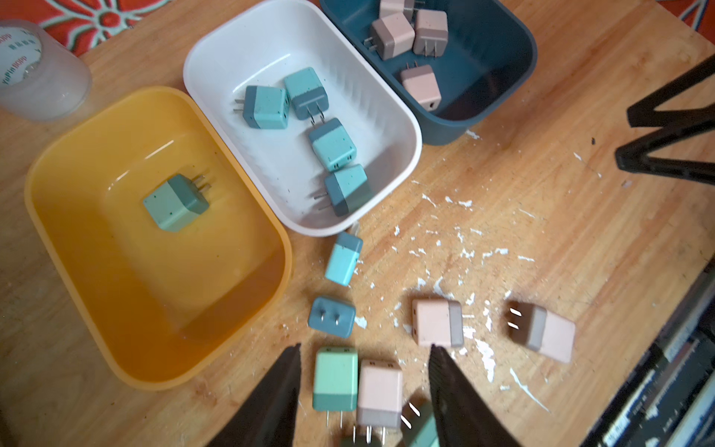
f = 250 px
Prompt: Is the teal plug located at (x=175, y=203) within a 630 mm straight-line reach from the fingertips of the gripper?
Response: yes

Prompt: Given the yellow tray located at (x=169, y=294) and the blue tray located at (x=485, y=66), which one is farther from the end-effector's fingertips?
Response: the blue tray

Prompt: In this image, would the white tray located at (x=281, y=38) be right or left of the yellow tray located at (x=169, y=294)?
Response: right

Prompt: In this photo, which way must the white tray located at (x=281, y=38) travel vertically to reach the yellow tray located at (x=169, y=294): up or down?
Response: down

Prompt: Would the gripper's fingertips stop short of the white tray located at (x=281, y=38) on a forward move of 590 mm?
Response: no

